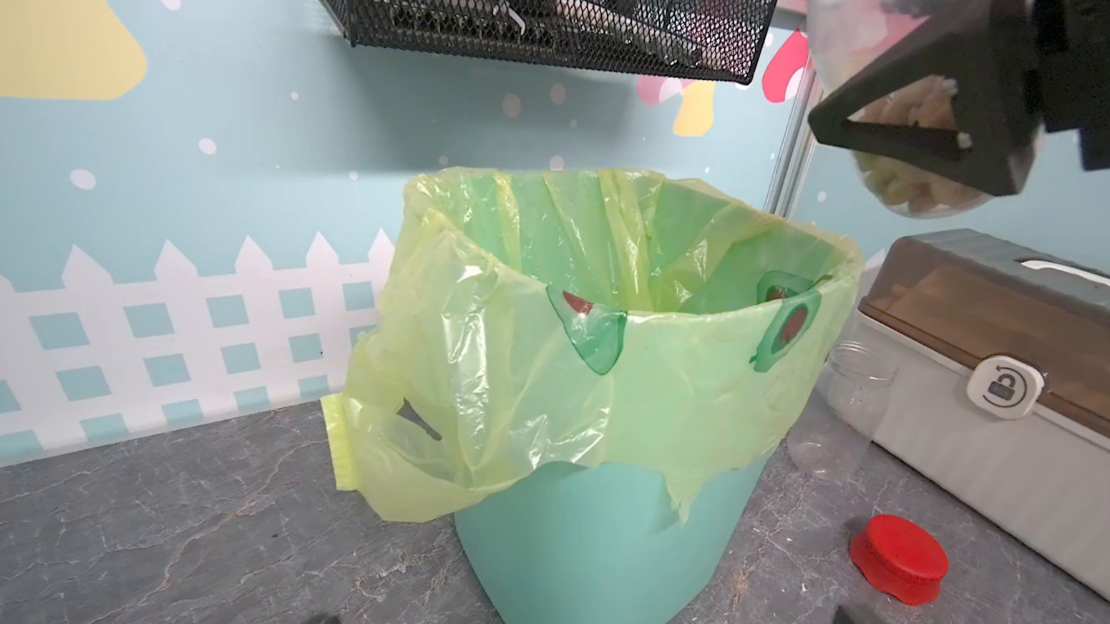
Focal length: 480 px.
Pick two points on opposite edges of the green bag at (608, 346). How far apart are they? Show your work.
Actual size: about 23.5 cm
Opposite edges: (357, 344), (828, 349)
Size in the image = sqrt((828 - 357)^2 + (349 - 344)^2) = 471 px
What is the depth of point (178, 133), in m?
0.398
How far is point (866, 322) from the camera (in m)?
0.546
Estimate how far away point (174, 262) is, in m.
0.434
